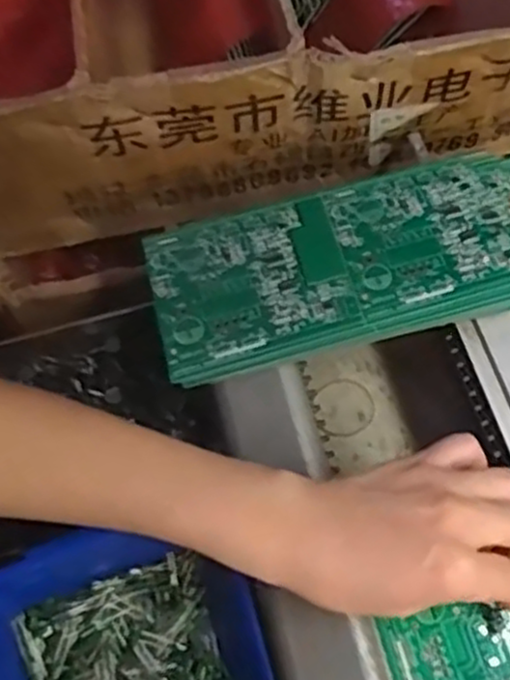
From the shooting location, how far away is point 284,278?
1.432 ft

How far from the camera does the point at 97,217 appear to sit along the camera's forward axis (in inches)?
20.94

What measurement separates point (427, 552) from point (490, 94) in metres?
0.300

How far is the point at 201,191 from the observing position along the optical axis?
1.735ft

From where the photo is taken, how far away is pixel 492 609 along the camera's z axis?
38.8 centimetres

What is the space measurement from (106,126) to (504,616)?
1.122 ft

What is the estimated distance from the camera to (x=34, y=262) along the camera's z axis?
594 millimetres

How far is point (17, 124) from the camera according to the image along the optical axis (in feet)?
1.395

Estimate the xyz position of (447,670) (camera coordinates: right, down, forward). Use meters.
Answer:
(0.096, 0.160, 0.380)

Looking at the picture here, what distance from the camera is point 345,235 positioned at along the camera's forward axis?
0.441 meters

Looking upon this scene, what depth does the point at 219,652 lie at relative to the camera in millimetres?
432

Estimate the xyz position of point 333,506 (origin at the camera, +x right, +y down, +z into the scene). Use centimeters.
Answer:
(3.7, 7.4, 35.0)

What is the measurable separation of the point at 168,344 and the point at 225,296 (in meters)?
0.041

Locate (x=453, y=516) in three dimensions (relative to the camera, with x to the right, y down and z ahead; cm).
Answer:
(8.9, 7.7, 33.5)

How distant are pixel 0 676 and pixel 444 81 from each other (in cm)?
40.4

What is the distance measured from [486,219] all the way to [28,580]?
0.319 metres

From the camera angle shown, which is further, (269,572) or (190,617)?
(190,617)

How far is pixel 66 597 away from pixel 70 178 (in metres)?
0.241

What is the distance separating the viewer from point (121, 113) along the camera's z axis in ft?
1.426
